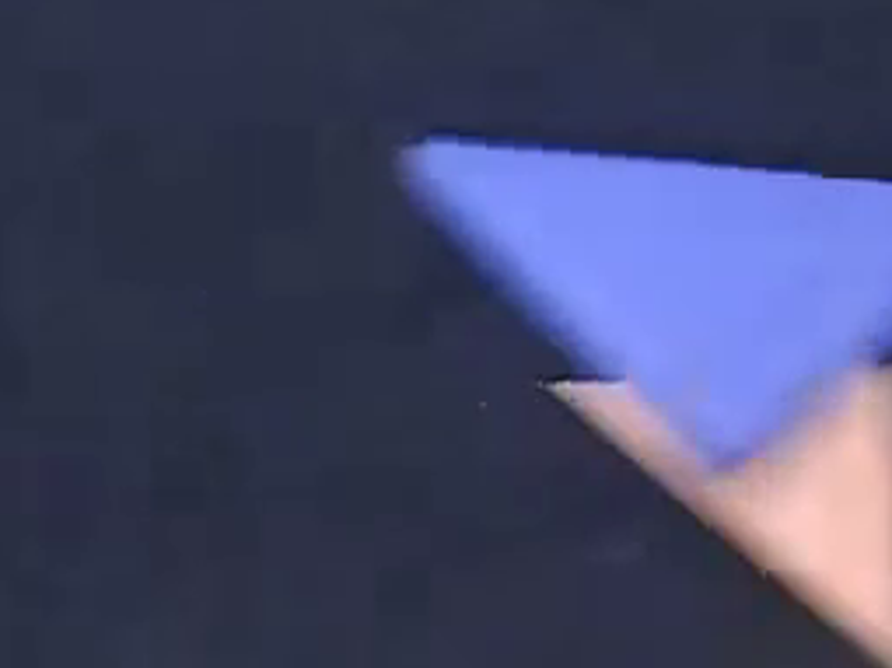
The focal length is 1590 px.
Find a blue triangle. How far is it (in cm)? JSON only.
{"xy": [718, 288], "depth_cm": 16.6}
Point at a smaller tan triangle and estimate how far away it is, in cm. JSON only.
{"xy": [827, 508], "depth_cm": 17.0}
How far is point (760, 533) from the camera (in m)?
0.17
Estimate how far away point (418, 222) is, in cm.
16.6
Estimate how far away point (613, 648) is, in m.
0.17
